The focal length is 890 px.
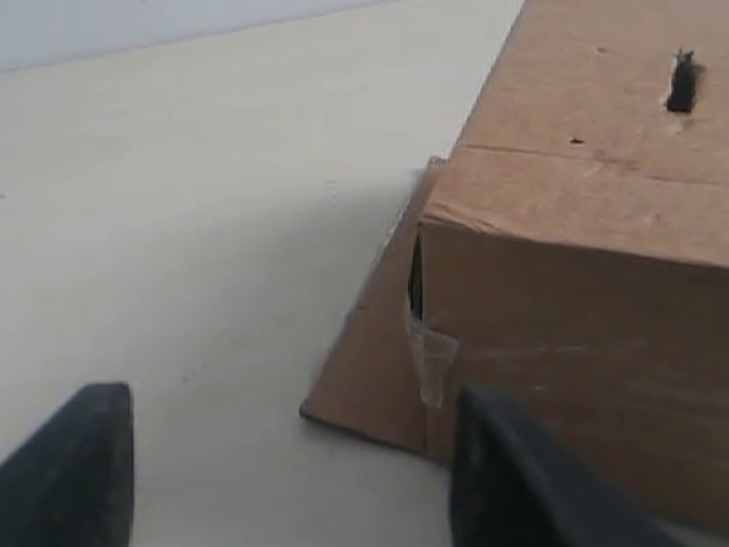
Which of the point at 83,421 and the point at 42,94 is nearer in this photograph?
the point at 83,421

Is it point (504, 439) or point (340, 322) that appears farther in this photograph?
point (340, 322)

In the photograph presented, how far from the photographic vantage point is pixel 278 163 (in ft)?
1.65

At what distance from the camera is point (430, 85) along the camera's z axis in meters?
0.56

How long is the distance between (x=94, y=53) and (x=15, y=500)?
617 mm

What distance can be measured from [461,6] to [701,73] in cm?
34.8

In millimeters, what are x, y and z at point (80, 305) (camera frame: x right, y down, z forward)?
(-137, 16, 422)

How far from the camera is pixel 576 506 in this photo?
9.0 cm

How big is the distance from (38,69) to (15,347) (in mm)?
307

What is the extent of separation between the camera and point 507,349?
287 mm

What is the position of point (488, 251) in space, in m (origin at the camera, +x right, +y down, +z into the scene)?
(0.036, -0.007, 0.267)

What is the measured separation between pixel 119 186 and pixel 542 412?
29.8 cm

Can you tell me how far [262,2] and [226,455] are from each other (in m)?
0.41

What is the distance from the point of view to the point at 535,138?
11.89 inches

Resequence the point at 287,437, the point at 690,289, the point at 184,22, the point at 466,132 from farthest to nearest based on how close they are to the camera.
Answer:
1. the point at 184,22
2. the point at 287,437
3. the point at 466,132
4. the point at 690,289

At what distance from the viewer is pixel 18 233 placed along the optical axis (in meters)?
0.47

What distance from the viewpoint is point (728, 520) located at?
0.30 metres

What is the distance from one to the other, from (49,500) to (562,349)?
21.4cm

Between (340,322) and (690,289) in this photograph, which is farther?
(340,322)

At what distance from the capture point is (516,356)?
287mm

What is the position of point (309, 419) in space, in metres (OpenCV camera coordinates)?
(-0.022, 0.057, 0.355)

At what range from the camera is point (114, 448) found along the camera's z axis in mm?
106

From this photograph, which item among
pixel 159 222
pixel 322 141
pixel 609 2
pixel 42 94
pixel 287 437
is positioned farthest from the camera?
pixel 42 94
